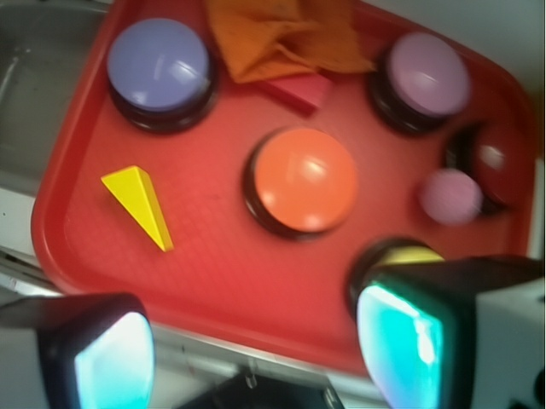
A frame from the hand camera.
- Please tell me the depth of pixel (257, 267) as seen from the camera. No need to be exact.
- Roughly 22 cm.
- how far away is pixel (345, 215) from the camera in this shot
No need to be exact.
- Roughly 20 cm.
- distance camera pixel (346, 100)
No need to be exact.
- Pixel (346, 100) sits about 24 cm away.
- the depth at pixel (72, 180)? No need to be exact.
- I'd estimate 21 cm.
- How far away does pixel (183, 368) sit from the point where this was shot? No need to be exact.
- Depth: 21 cm.
